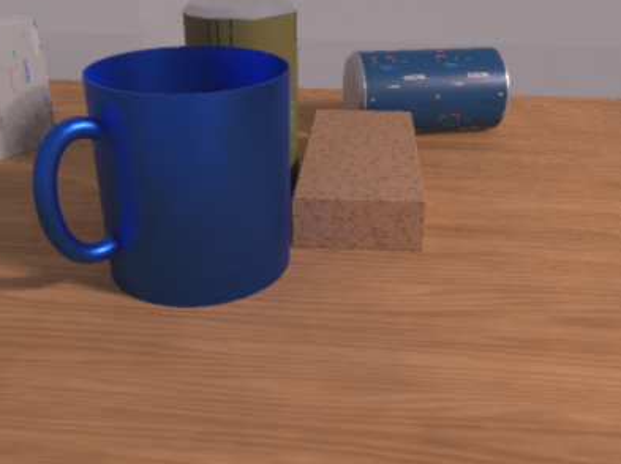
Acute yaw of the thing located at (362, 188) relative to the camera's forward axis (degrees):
5
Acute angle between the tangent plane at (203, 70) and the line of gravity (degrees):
1
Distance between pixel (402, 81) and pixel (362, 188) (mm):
164
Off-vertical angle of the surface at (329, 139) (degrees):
90
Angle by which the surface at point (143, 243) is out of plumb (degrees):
1
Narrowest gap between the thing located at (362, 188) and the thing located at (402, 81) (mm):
4
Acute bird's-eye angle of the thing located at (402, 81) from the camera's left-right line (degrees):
9
